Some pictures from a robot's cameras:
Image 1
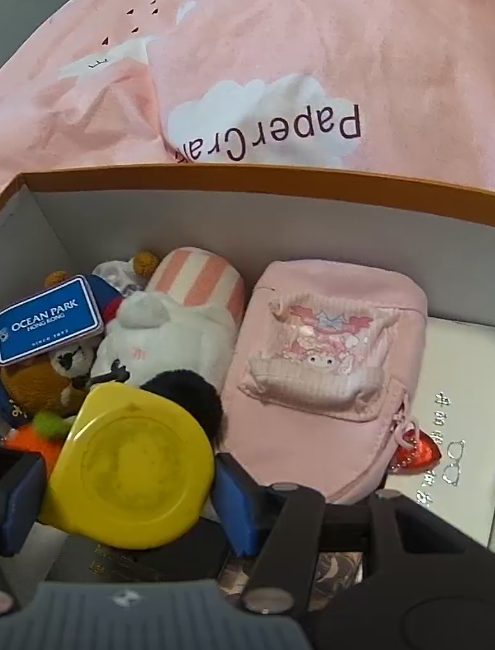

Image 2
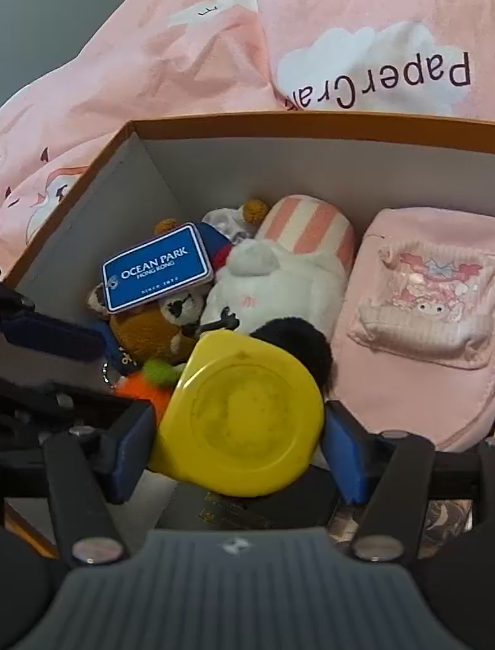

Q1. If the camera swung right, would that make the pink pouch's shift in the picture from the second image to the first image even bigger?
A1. yes

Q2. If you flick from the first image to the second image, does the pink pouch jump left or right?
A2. right

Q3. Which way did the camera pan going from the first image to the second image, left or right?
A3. left

